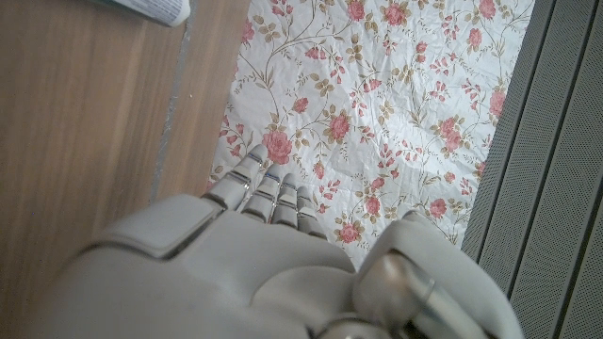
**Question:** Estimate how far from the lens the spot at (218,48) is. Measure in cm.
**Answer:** 35.4

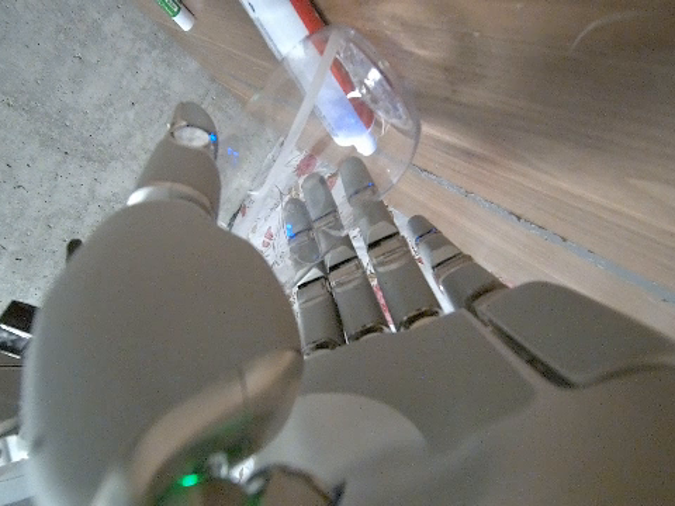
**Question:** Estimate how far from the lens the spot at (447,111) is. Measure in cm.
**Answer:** 17.1

